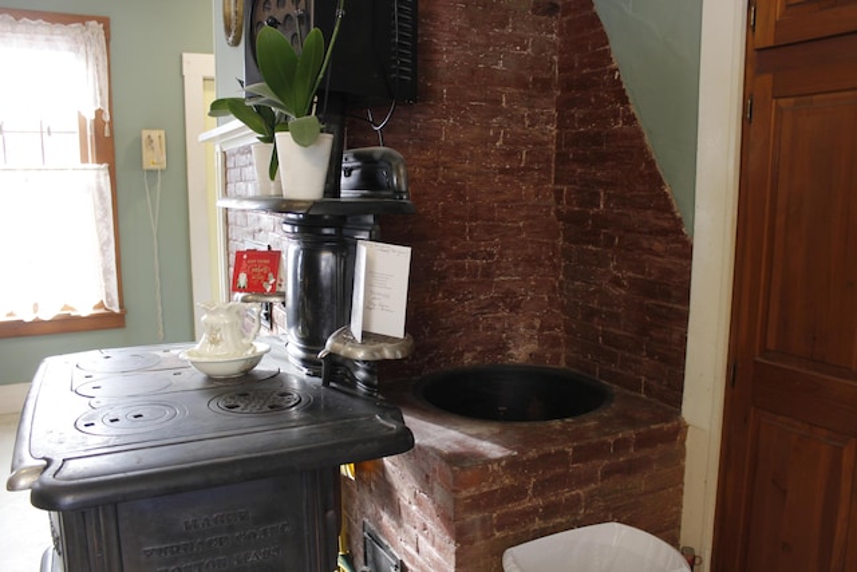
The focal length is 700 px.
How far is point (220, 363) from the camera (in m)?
1.852
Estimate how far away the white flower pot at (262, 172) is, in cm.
208.6
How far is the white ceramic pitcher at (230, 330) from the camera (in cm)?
186.8
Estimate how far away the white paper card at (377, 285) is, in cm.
174.6
